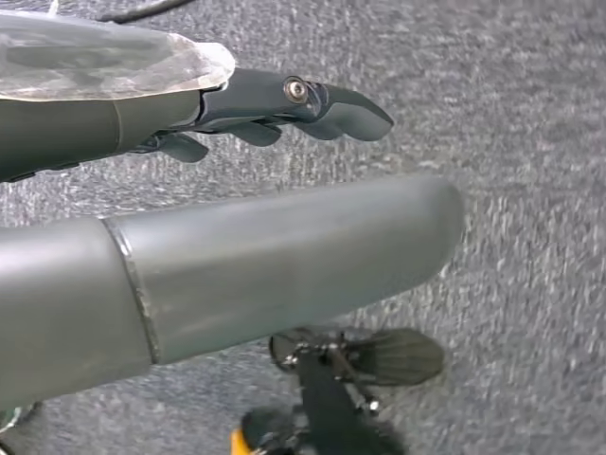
Please determine whether point [564, 205] is closer to the camera than point [180, 414]. (yes/no)
yes
Checking: how far is point [511, 325] from point [564, 205]? Answer in a sentence.
The 3D distance between point [511, 325] and point [564, 205] comes to 156 millimeters.
For this image, determine the depth of point [583, 49]. Answer in a sentence.
By my estimate, point [583, 49] is 486 millimeters from the camera.
what is distance of point [441, 70] to the camera
Answer in a sentence.
The camera is separated from point [441, 70] by 522 millimeters.
What's the 3D distance point [401, 405] to point [441, 70]? Answer in a sentence.
The 3D distance between point [401, 405] and point [441, 70] comes to 440 millimeters.
What's the camera depth reading for point [539, 337]? Answer in a sentence.
From where the picture was taken, point [539, 337] is about 517 millimeters away.
